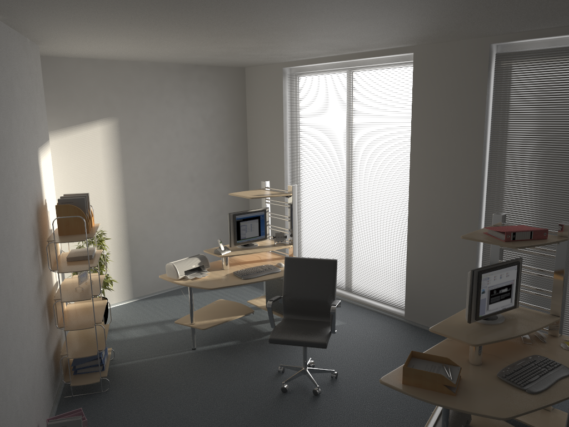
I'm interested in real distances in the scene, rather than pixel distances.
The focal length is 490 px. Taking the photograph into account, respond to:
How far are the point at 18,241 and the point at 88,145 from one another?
2.59 meters

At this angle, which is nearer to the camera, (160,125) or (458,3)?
(458,3)

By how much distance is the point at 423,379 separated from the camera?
2918 millimetres

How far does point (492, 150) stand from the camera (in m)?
4.64

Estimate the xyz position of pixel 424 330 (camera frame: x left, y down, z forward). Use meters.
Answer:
(-1.52, 1.28, 5.37)

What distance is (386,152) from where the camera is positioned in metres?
5.68

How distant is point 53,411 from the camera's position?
13.0 feet

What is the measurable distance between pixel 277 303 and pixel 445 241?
1940 millimetres

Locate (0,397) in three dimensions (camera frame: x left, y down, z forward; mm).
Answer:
(1609, 1042, 2795)

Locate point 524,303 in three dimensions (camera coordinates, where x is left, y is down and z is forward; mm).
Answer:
(-1816, 682, 3724)

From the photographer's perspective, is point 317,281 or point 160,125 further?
point 160,125

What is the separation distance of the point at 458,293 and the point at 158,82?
14.2 ft

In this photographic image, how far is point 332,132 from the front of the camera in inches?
246

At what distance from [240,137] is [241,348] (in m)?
3.29

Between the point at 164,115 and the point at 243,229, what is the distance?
203cm

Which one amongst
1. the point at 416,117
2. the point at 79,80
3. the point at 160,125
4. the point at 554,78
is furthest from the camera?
the point at 160,125

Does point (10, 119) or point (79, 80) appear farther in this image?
point (79, 80)

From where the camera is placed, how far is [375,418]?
12.6ft

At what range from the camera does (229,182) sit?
7.16 m

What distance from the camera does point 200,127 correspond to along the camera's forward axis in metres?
6.70

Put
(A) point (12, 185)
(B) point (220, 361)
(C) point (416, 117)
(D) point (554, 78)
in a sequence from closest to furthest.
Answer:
1. (A) point (12, 185)
2. (D) point (554, 78)
3. (B) point (220, 361)
4. (C) point (416, 117)

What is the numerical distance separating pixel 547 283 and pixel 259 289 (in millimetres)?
3539

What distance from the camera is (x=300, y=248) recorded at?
6866mm
